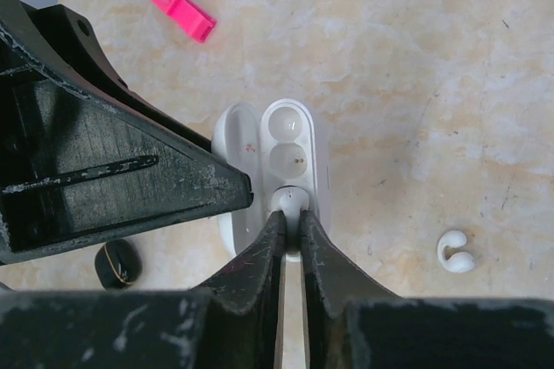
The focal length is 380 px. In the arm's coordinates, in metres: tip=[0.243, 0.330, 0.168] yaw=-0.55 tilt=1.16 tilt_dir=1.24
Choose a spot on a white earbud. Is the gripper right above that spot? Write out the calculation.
White earbud: at (461, 262)
Going straight down, the gripper lands at: (392, 239)
Offset right in the picture: about 0.048 m
Offset up in the picture: about -0.017 m
Picture right, in the arm's axes = (cos(yaw), sin(yaw)) = (cos(-0.55), sin(-0.55)) = (0.853, -0.523)
Picture up, in the arm's axes = (-sin(yaw), cos(yaw)) = (0.523, 0.853)
Move = offset right * picture right + offset up * picture up = 0.048 * (0.853, -0.523) + (-0.017) * (0.523, 0.853) = (0.032, -0.040) m
Target = tip + move = (0.243, 0.330) + (0.032, -0.040) = (0.275, 0.290) m
Length of the move = sqrt(0.032^2 + (-0.040)^2) = 0.051 m
Lined up (within 0.02 m)? 0.051 >= 0.02, so no
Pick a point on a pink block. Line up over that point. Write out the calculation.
Pink block: at (177, 7)
Going straight down, the gripper lands at: (392, 239)
Offset right in the picture: about -0.212 m
Offset up in the picture: about 0.249 m
Picture right, in the arm's axes = (cos(yaw), sin(yaw)) = (cos(-0.55), sin(-0.55)) = (0.853, -0.523)
Picture up, in the arm's axes = (-sin(yaw), cos(yaw)) = (0.523, 0.853)
Move = offset right * picture right + offset up * picture up = -0.212 * (0.853, -0.523) + 0.249 * (0.523, 0.853) = (-0.051, 0.323) m
Target = tip + move = (0.243, 0.330) + (-0.051, 0.323) = (0.192, 0.653) m
Length of the move = sqrt((-0.051)^2 + 0.323^2) = 0.327 m
Lined up already (within 0.02 m)? 0.327 >= 0.02, so no
